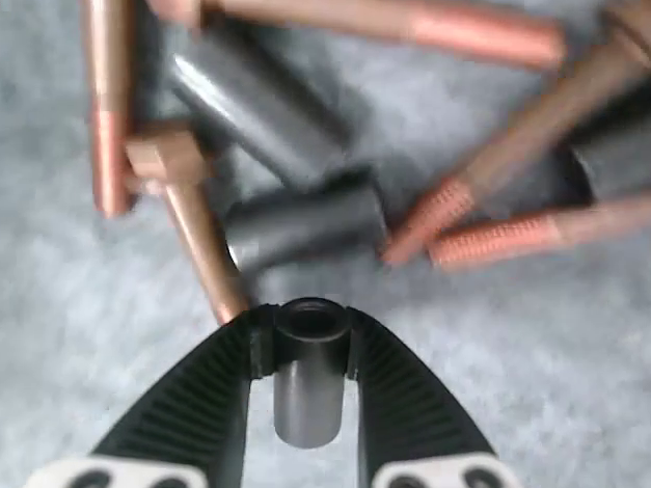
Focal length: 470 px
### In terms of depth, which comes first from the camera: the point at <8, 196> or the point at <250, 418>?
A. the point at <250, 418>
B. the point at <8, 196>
B

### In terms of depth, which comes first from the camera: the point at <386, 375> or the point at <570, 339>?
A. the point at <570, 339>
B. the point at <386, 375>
B

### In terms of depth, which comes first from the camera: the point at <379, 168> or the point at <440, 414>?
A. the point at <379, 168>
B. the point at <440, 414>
B

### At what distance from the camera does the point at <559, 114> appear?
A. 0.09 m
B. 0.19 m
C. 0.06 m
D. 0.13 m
A

